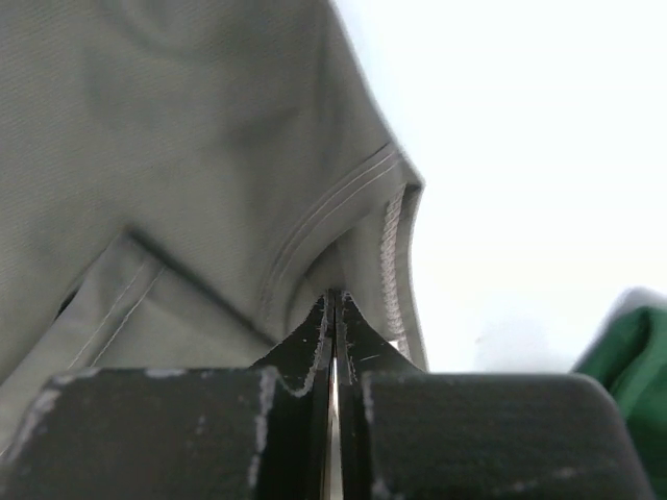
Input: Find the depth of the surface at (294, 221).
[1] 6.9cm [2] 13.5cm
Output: 2
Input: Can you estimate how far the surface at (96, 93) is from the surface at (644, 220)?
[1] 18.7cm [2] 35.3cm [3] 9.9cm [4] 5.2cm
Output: 1
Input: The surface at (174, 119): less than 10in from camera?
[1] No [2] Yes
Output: 2
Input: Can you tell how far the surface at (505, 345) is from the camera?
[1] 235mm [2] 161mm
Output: 2
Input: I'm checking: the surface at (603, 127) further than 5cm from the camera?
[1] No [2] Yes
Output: 2
